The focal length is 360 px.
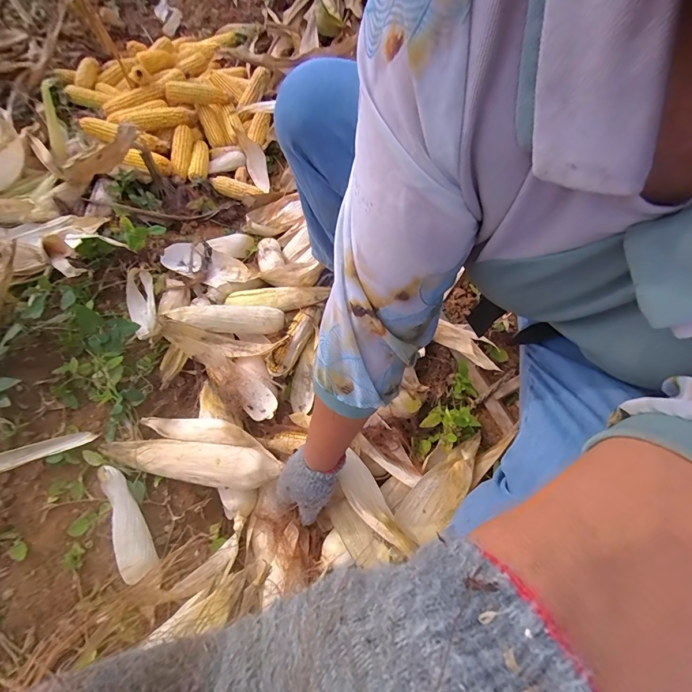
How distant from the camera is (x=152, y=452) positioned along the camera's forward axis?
551 mm

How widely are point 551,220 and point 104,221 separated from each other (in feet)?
2.941

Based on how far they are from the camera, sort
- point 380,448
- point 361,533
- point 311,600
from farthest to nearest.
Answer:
point 380,448 > point 361,533 > point 311,600

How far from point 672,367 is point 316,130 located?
40.6 centimetres

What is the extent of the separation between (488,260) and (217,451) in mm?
469

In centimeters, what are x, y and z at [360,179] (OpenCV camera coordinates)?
(1.0, -11.0, 23.7)

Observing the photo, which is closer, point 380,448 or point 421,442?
point 380,448

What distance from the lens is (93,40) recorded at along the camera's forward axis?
1.297m

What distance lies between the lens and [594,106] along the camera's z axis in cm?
13.6

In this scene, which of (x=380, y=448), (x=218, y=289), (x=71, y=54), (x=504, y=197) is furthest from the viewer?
(x=71, y=54)

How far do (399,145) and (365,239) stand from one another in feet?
0.239

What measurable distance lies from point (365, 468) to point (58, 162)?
1.039 m

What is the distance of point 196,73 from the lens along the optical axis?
1.221 meters

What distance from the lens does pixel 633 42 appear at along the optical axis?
0.121m

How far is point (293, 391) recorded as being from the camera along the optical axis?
2.376 feet

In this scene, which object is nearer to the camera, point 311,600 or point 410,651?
point 410,651

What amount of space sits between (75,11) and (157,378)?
1.412m

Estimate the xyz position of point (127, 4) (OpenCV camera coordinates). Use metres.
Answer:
(-1.043, -1.629, 1.710)

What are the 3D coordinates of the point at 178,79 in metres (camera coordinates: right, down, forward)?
(-0.541, -0.860, 1.159)

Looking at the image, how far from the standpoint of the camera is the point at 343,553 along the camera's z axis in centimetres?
52.1

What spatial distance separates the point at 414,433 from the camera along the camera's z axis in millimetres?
687

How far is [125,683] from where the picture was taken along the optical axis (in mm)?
101

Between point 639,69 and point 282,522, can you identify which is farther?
point 282,522
